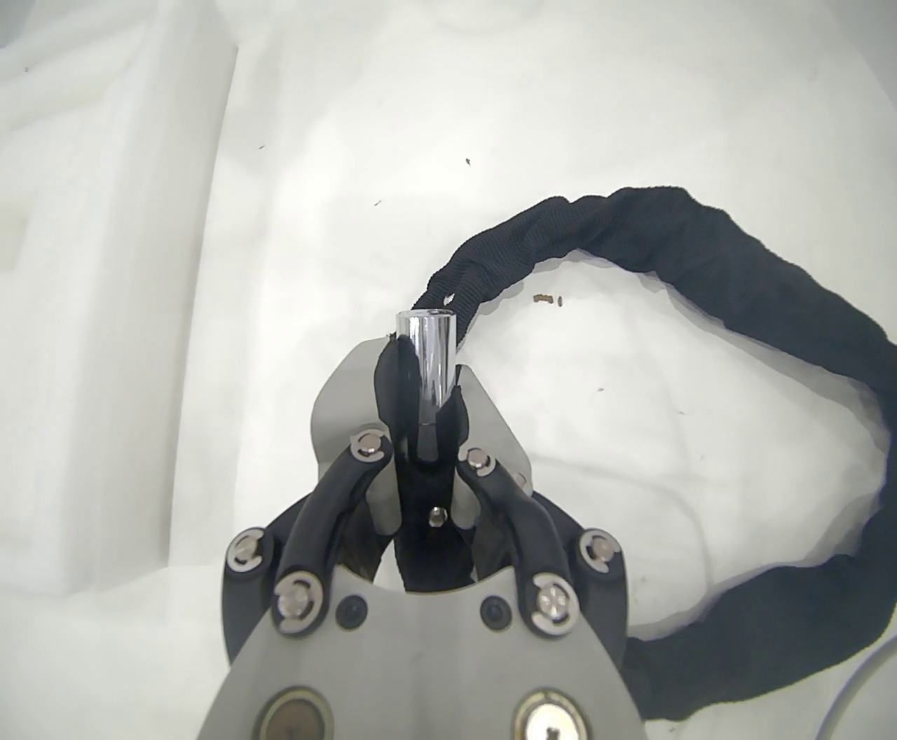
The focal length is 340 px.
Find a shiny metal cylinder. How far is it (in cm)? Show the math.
Position in the image: (427, 357)
Endpoints: (426, 309), (426, 461)
Apparent size = 461 - 309 = 152 px
Real size ≈ 4.7 cm
Depth = focal length × real size / apparent size = 340 × 4.7 / 152 = 10.5 cm
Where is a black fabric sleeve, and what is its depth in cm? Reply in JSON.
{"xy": [736, 280], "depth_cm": 11.8}
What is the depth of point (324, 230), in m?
0.157
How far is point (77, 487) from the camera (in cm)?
11.2
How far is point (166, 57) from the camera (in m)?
0.152
